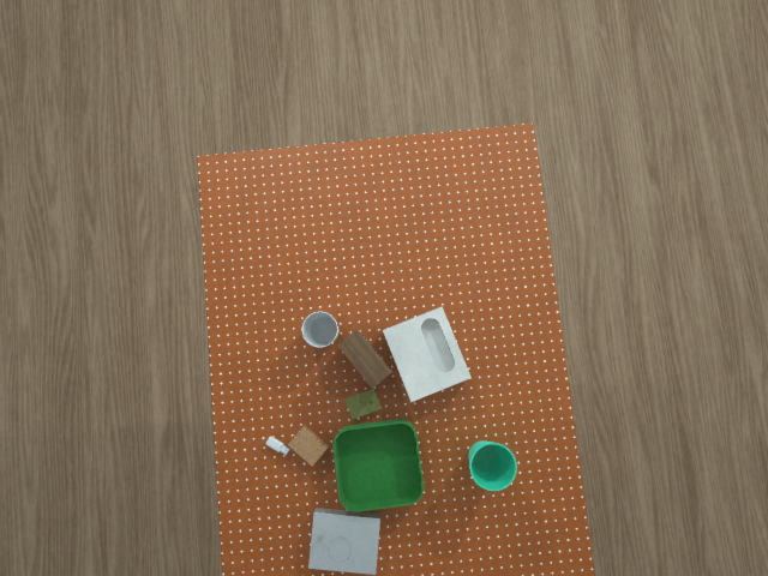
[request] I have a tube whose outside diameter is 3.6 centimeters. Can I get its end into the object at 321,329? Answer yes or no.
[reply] Yes
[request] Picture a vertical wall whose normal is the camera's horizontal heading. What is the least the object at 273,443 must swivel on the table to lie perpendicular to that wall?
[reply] About 55 degrees
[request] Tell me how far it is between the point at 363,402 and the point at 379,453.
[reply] About 10.3 centimeters
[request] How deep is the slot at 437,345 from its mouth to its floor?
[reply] About 1.7 centimeters
